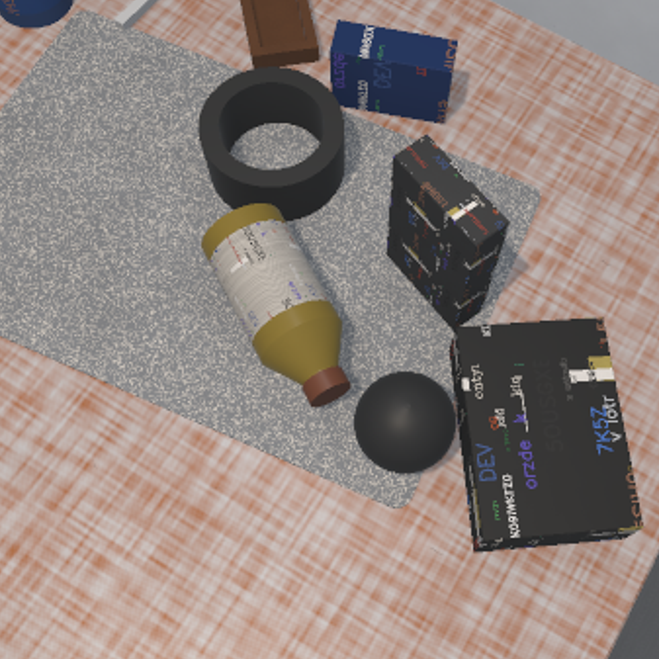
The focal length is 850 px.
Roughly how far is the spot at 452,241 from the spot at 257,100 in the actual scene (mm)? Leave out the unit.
224
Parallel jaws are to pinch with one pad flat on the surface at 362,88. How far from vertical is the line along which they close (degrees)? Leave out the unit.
90
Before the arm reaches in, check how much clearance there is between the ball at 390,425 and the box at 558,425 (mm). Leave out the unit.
6
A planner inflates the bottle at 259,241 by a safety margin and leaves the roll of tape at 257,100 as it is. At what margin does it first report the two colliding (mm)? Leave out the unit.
12
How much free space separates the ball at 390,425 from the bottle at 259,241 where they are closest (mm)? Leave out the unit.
11
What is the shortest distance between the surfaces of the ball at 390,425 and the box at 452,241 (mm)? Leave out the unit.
55
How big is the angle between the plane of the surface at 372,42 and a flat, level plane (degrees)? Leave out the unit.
0
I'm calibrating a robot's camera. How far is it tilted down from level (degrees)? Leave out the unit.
66
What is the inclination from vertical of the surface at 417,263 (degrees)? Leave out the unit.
0
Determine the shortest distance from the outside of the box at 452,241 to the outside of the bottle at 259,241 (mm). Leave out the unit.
60
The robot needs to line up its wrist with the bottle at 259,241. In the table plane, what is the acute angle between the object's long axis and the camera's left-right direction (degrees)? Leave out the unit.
63
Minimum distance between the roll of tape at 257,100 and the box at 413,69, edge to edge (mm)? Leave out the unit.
18
